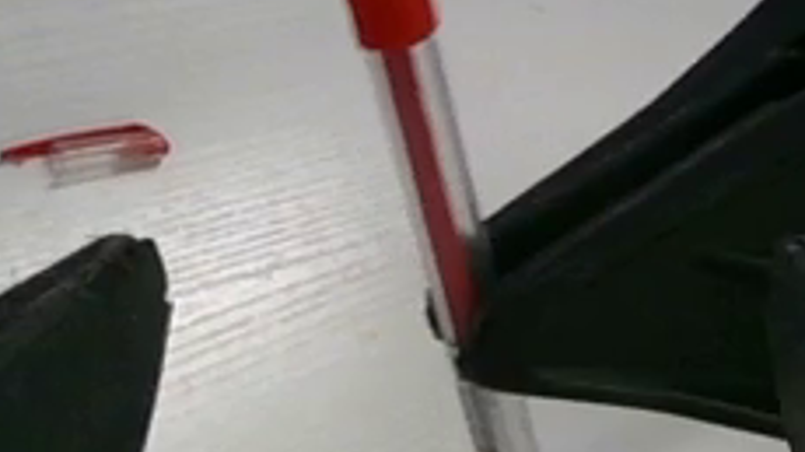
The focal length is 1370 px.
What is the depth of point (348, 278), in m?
0.447
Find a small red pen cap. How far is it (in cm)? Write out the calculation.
Position in the image: (82, 152)
Opposite edges: (16, 167), (168, 140)
Apparent span = √((168 − 16)² + (167 − 140)²) = 154 px
Actual span ≈ 4.7 cm
Distance from the camera = focal length × actual span / apparent span = 1370 × 4.7 / 154 = 41.8 cm
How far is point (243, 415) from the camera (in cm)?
40.8
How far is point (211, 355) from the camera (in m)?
0.412
